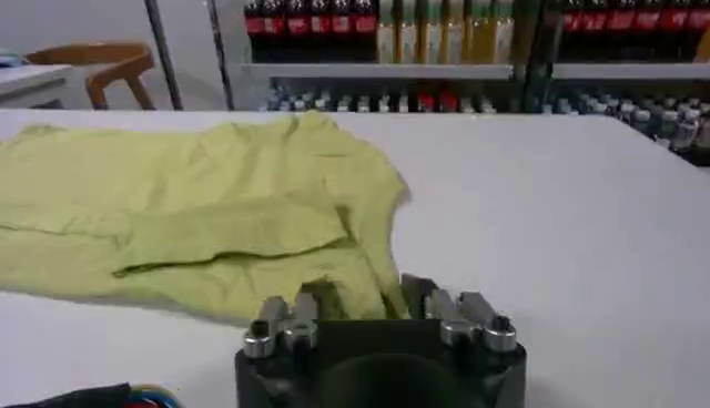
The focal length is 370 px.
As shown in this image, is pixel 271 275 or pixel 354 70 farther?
pixel 354 70

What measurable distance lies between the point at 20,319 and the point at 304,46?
1.181 metres

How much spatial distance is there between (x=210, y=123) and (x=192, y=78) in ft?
5.301

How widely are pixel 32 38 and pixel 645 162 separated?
105.33 inches

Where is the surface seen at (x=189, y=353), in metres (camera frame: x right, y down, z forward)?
(-0.093, 0.078, 0.200)

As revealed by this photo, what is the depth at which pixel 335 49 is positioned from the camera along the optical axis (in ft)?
4.012

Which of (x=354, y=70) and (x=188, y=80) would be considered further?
(x=188, y=80)

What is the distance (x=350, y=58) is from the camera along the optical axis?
3.974 feet

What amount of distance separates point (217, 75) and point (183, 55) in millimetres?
191

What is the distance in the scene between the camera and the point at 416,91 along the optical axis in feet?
4.515

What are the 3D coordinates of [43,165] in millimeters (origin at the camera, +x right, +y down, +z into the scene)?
(-364, -52, 419)

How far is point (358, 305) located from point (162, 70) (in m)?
2.105

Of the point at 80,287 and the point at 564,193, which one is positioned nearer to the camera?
the point at 80,287

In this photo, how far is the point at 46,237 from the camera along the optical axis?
297 millimetres

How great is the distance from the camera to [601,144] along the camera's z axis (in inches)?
17.11

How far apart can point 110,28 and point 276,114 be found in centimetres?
186.2

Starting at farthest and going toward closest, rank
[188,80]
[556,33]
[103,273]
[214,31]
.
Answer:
[188,80] > [214,31] > [556,33] > [103,273]

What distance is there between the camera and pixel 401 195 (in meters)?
0.342

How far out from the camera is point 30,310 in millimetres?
230

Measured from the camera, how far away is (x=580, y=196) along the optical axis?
336 mm

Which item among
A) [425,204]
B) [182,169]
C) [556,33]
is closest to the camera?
[425,204]

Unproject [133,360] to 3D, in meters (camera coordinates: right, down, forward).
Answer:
(-0.122, 0.081, 0.197)

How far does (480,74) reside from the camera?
1165 millimetres
